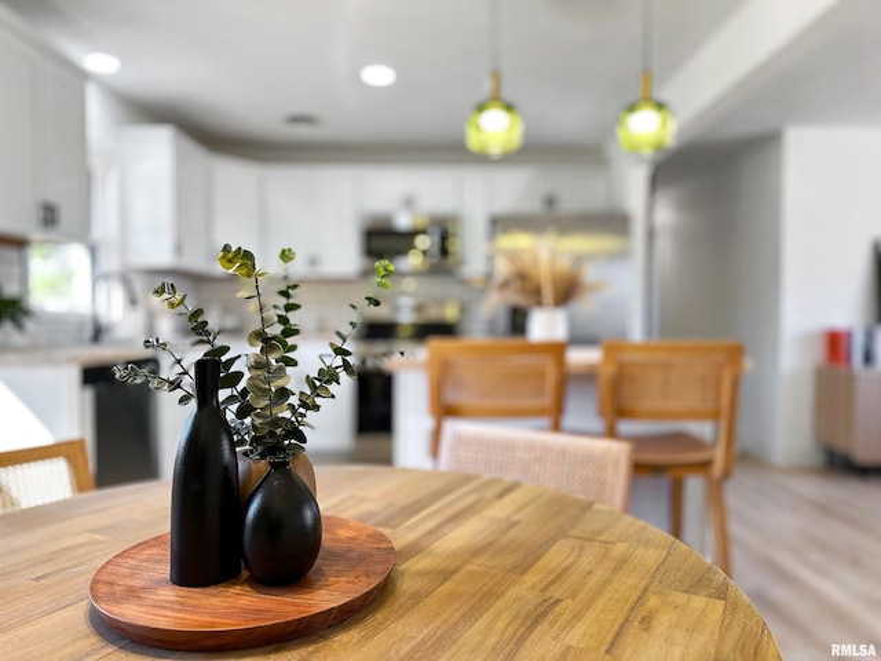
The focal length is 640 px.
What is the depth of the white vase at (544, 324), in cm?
251.4
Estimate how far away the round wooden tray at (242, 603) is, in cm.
66.9
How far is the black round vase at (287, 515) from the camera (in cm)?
69.5
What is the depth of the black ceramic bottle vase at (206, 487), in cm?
70.2
